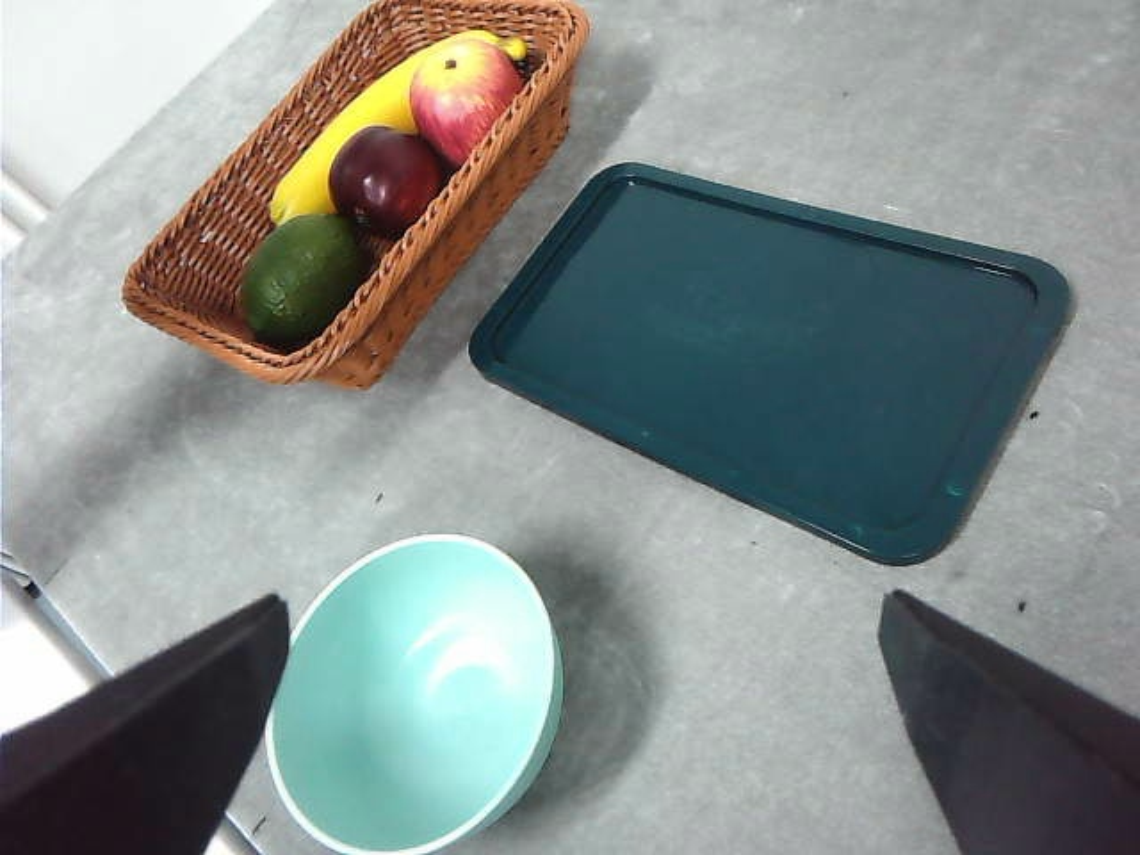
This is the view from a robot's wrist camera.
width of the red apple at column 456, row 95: 6.8 centimetres
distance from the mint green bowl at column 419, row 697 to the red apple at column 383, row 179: 28.9 centimetres
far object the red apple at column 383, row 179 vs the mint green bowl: the red apple
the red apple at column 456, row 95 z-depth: 47.4 centimetres
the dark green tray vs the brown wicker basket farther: the brown wicker basket
